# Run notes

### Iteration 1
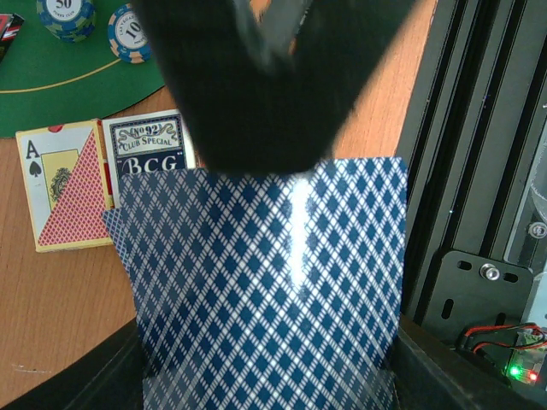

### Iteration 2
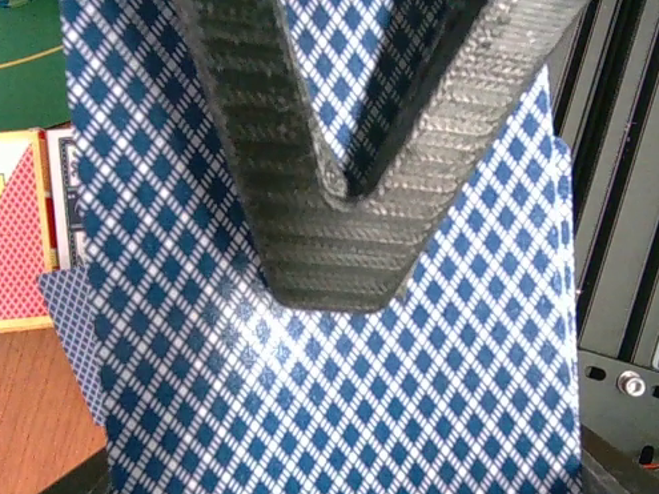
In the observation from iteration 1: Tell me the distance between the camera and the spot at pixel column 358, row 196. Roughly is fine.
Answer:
About 7cm.
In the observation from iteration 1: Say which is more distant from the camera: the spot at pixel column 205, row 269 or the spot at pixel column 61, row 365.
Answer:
The spot at pixel column 61, row 365.
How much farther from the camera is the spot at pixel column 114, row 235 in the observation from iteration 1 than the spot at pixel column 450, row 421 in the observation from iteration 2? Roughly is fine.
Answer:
18cm.
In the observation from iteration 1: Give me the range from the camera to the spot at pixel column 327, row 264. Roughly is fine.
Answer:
About 6cm.
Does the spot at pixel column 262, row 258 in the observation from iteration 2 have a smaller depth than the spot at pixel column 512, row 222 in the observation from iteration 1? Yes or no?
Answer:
Yes.
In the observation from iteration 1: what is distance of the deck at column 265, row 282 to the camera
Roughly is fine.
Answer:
About 6cm.
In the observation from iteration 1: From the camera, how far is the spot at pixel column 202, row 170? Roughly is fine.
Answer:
About 6cm.
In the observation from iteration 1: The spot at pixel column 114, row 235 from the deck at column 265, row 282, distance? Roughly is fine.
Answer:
About 22cm.
